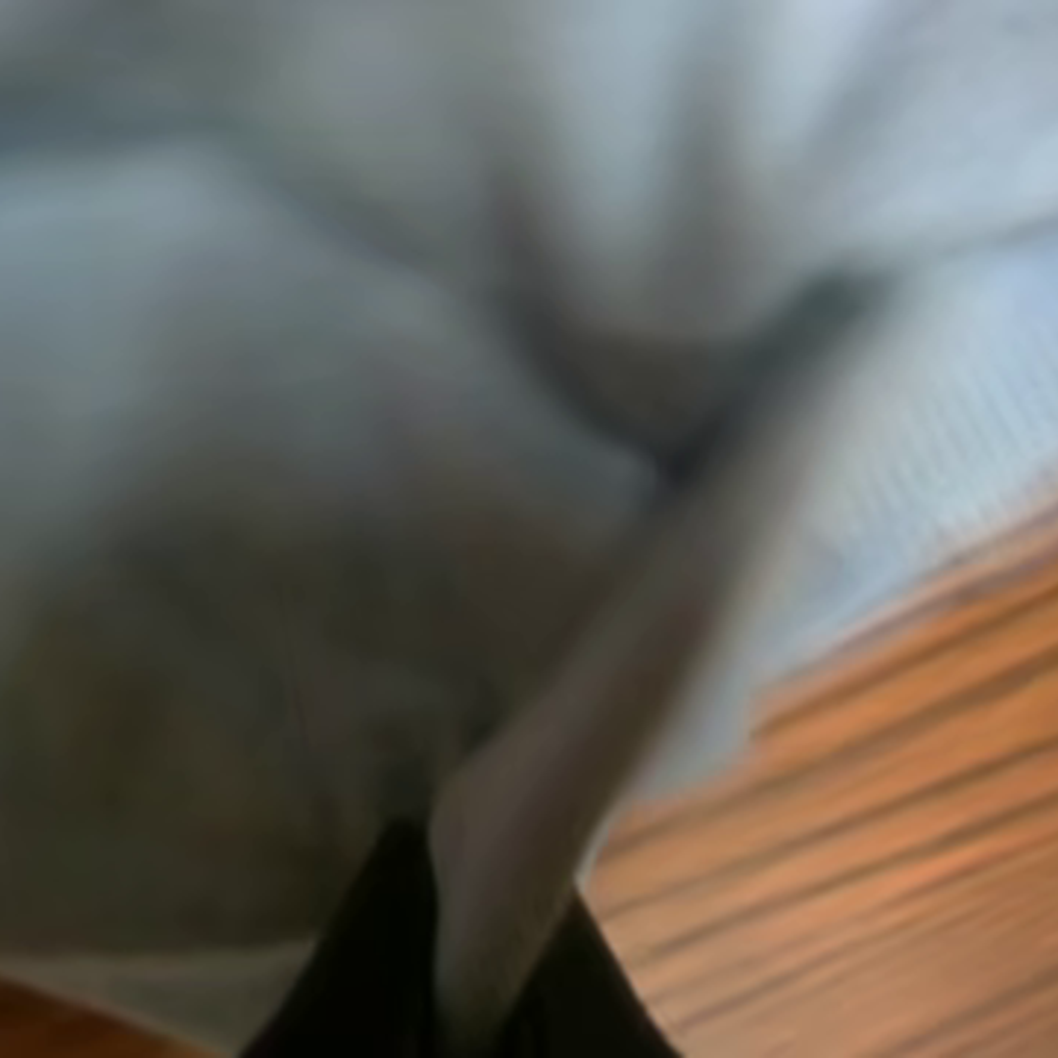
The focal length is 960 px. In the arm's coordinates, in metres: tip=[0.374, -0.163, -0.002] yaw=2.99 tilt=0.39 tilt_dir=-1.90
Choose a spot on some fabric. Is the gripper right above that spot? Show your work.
Fabric: at (145, 348)
Where the gripper would land: (457, 840)
Offset right in the image ≈ -0.032 m
Offset up in the image ≈ 0.052 m
Image right, in the arm's axes = (cos(yaw), sin(yaw)) = (cos(2.99), sin(2.99)) = (-0.989, 0.151)
Image up, in the arm's axes = (-sin(yaw), cos(yaw)) = (-0.151, -0.989)
Move = offset right × image right + offset up × image up = -0.032 × (-0.989, 0.151) + 0.052 × (-0.151, -0.989) = (0.024, -0.056) m
New position = tip + move = (0.374, -0.163) + (0.024, -0.056) = (0.398, -0.219) m
Length of the move = √(0.024² + (-0.056)²) = 0.061 m
Lined up (within 0.02 m)? 0.061 ≥ 0.02, so no
